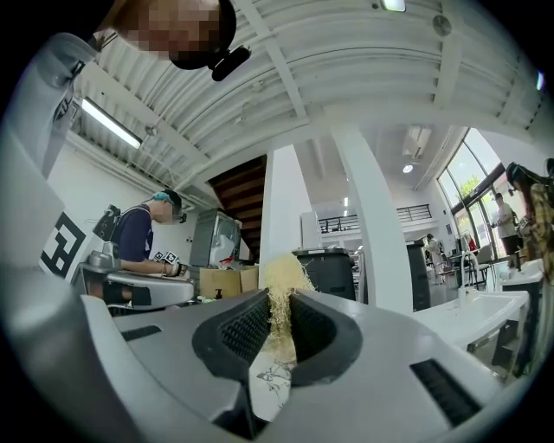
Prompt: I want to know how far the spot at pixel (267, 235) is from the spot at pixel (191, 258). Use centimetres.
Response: about 158.2 centimetres

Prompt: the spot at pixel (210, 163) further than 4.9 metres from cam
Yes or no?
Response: no

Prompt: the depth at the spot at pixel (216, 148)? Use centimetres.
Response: about 213.1 centimetres

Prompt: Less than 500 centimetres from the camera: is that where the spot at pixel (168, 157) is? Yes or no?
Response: yes

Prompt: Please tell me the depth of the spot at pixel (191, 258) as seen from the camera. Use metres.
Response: about 1.976 metres

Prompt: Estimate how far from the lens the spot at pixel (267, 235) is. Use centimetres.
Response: about 138.0 centimetres

